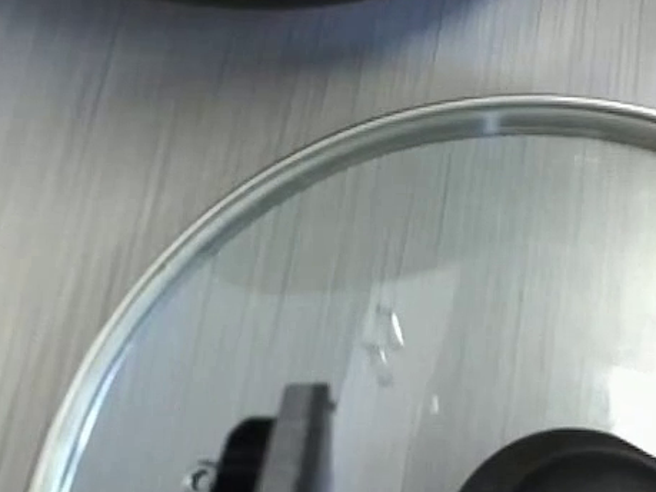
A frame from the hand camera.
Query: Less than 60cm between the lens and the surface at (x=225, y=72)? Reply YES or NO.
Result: YES
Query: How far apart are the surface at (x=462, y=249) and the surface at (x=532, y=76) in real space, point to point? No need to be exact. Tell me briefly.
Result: roughly 6cm
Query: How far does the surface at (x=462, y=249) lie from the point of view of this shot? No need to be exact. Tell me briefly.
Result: Maybe 28cm.
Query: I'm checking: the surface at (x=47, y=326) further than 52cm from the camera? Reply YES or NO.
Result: NO
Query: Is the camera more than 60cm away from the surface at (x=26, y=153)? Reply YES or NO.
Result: NO
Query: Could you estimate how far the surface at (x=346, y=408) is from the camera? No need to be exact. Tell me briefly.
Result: Somewhere near 27cm.
